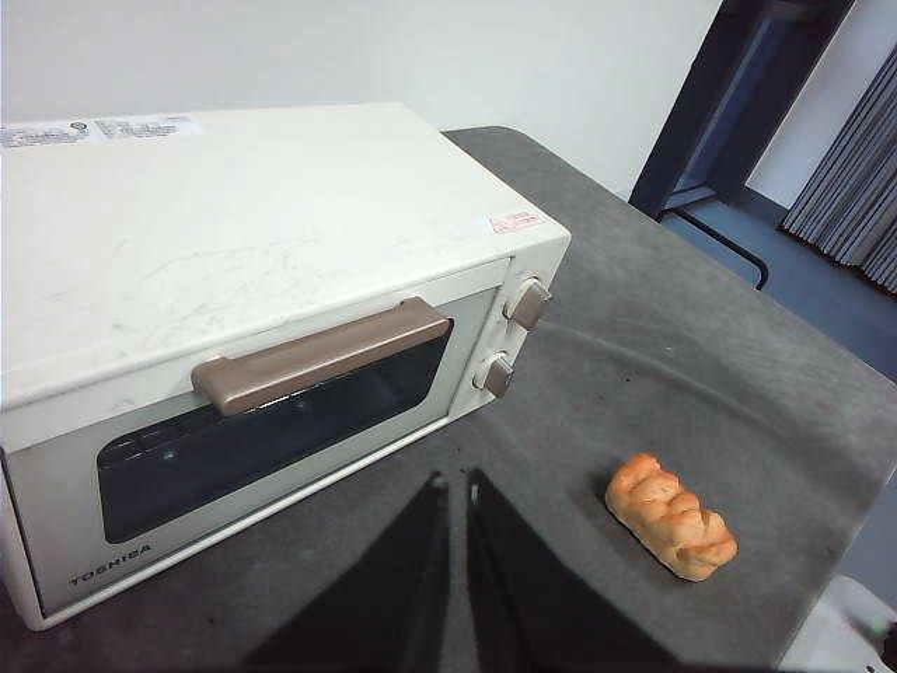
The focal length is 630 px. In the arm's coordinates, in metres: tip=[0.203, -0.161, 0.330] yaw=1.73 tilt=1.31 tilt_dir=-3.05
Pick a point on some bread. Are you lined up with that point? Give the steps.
Bread: at (670, 516)
Where the gripper would land if lowered vertically: below the image
Error right in the image ≈ 0.230 m
Error up in the image ≈ 0.241 m
Image right, in the arm's axes = (cos(yaw), sin(yaw)) = (cos(1.73), sin(1.73)) = (-0.159, 0.987)
Image up, in the arm's axes = (-sin(yaw), cos(yaw)) = (-0.987, -0.159)
Move = error right × image right + error up × image up = 0.230 × (-0.159, 0.987) + 0.241 × (-0.987, -0.159) = (-0.274, 0.189) m
Goal = tip + move = (0.203, -0.161) + (-0.274, 0.189) = (-0.071, 0.028) m
Length of the move = √((-0.274)² + 0.189²) = 0.333 m
Lined up (within 0.02 m)? 0.333 ≥ 0.02, so no
